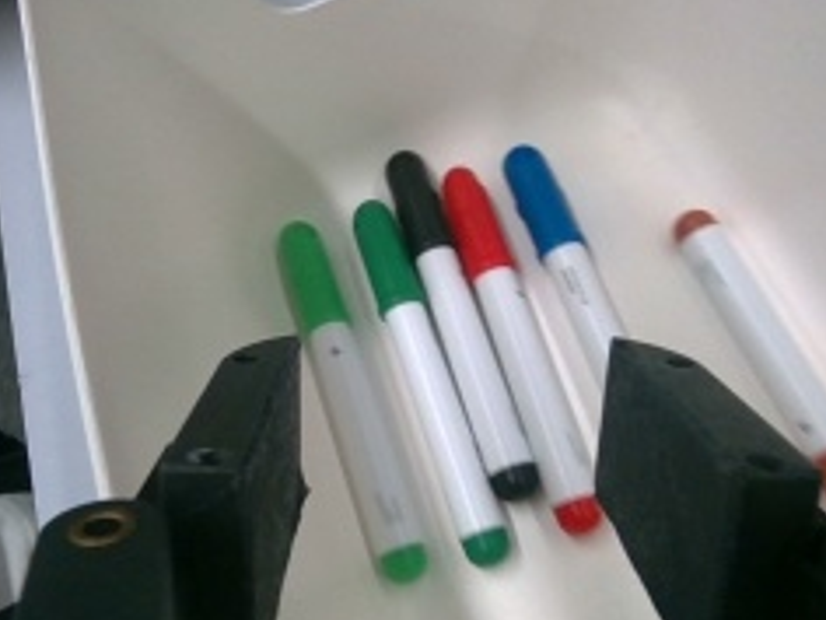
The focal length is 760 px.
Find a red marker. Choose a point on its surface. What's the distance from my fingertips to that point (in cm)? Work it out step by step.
Where the fingertips would meet: pixel (438, 384), depth: about 11.2 cm
Red marker: pixel (488, 264), depth: about 25.8 cm
Ahead = object depth - fingertip depth = 25.8 - 11.2 = 14.6 cm
Right of the fingertips: about 2.9 cm
Down from the fingertips: about -3.2 cm
Straight-line distance = sqrt(ahead^2 + right^2 + down^2) = sqrt(14.6^2 + 2.9^2 + (-3.2)^2) = 15.2 cm
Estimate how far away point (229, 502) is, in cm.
7.2
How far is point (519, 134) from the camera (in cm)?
28.5
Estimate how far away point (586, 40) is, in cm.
26.6
